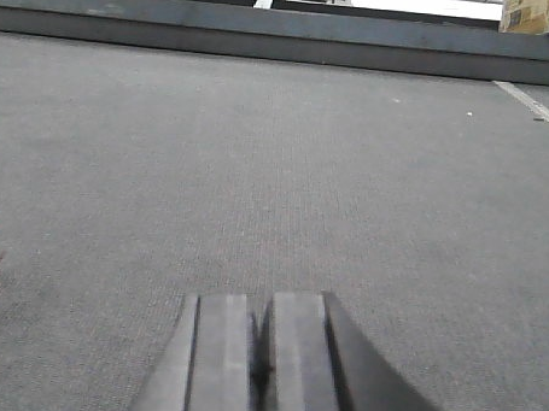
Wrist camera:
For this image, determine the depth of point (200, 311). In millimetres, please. 108
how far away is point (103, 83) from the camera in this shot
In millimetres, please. 758
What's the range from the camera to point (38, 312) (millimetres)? 341
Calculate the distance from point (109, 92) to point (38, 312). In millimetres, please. 444
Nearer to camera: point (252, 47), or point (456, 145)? point (456, 145)
